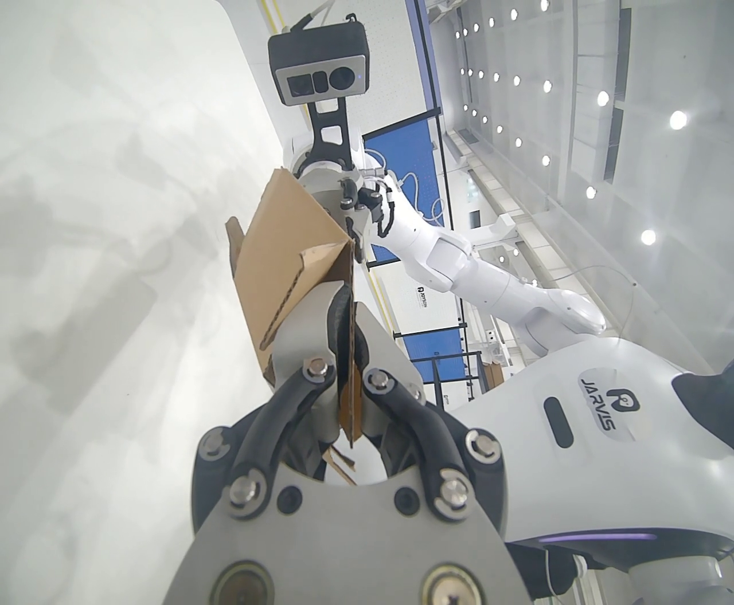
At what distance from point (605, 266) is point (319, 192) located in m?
5.561

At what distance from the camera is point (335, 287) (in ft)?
0.401

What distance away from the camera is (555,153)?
451.5 cm

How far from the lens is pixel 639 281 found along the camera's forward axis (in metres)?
3.556

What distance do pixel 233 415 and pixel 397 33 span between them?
9.605 ft

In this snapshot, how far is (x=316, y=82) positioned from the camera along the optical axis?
18.5cm

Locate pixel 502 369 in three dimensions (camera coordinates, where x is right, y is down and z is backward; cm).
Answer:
(103.5, 42.3, -185.3)

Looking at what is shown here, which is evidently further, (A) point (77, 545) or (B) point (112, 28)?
(B) point (112, 28)

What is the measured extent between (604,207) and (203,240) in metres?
5.524

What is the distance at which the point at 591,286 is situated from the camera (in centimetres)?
444.0

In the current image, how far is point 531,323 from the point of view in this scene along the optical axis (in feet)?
1.792

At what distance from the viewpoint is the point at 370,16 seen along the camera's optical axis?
2027mm

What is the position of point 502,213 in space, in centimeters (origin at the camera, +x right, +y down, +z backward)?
(318.1, -196.3, -567.0)

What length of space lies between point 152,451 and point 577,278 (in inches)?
240.75

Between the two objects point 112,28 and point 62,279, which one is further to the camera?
point 112,28

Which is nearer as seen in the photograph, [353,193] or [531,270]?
[353,193]

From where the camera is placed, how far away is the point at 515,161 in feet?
18.421

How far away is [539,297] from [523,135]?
641.3 cm

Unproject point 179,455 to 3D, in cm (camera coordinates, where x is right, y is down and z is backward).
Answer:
(-17.1, 14.7, -26.5)

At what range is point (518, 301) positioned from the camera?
0.535m

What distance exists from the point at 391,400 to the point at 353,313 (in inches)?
1.76

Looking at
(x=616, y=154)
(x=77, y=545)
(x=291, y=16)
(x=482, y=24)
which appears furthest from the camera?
(x=482, y=24)

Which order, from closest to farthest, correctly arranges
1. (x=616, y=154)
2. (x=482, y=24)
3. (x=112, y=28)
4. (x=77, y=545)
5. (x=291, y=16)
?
(x=77, y=545) < (x=112, y=28) < (x=291, y=16) < (x=616, y=154) < (x=482, y=24)
